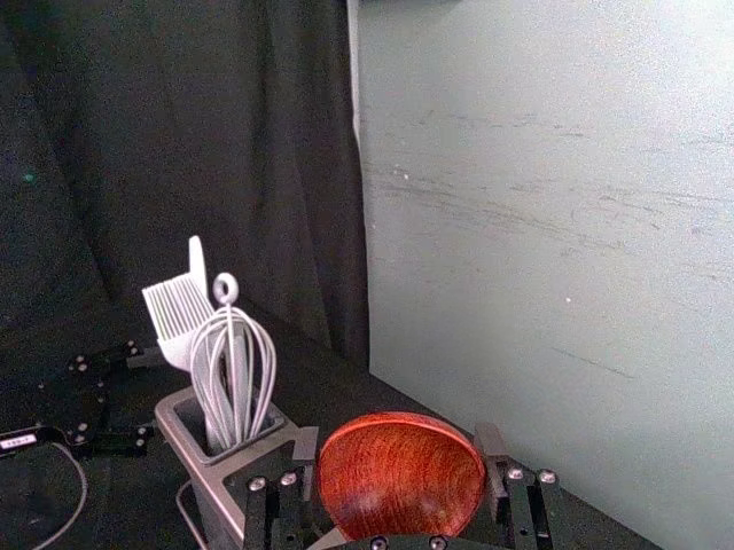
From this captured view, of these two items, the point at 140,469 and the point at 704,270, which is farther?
the point at 704,270

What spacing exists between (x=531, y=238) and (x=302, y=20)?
530 millimetres

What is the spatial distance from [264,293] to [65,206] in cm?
39.0

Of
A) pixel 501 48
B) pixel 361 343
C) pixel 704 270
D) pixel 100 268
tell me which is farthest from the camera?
pixel 361 343

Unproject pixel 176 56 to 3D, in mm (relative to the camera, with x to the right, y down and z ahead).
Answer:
(-295, -341, 694)

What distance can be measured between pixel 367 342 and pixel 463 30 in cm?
66.6

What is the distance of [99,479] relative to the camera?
43.1 centimetres

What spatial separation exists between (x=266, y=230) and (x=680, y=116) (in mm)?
682

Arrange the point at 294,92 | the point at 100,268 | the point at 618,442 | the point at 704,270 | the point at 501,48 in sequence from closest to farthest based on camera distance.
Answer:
1. the point at 704,270
2. the point at 501,48
3. the point at 618,442
4. the point at 100,268
5. the point at 294,92

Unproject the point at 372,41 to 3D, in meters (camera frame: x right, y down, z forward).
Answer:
(0.010, -0.412, 0.789)

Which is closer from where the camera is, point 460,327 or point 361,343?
point 460,327

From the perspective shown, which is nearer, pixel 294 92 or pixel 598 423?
pixel 598 423

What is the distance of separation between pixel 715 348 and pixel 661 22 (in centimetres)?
39.3

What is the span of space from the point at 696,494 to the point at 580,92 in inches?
22.78

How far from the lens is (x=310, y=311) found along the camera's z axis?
100.0 cm

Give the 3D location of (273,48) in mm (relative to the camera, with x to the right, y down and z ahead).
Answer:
(-159, -389, 767)

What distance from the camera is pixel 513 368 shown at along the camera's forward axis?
791 mm

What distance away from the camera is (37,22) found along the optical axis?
0.59 meters

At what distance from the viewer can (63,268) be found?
0.70 metres

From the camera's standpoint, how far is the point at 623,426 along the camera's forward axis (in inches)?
26.66

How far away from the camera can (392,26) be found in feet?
2.46

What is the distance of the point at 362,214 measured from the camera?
91.7 cm

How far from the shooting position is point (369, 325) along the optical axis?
104.6 cm
